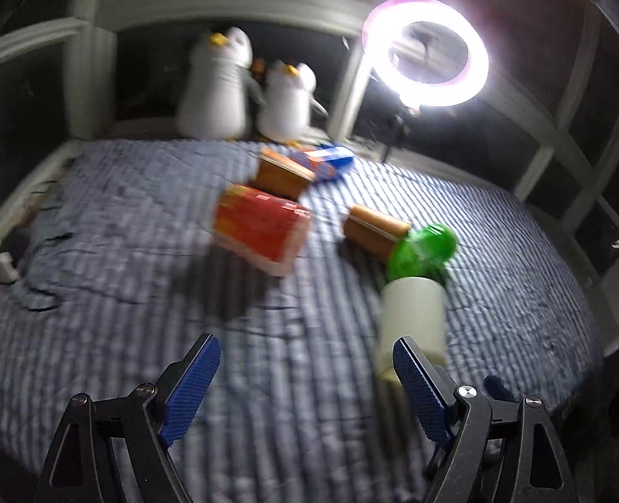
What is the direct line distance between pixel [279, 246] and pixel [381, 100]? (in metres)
approximately 0.613 metres
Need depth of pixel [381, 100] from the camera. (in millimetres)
approximately 632 millimetres
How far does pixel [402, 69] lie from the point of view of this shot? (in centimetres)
approximately 54.6 centimetres
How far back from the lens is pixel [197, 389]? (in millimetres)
approximately 86 millimetres
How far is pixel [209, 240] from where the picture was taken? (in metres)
approximately 0.335 metres
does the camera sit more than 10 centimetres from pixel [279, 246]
yep
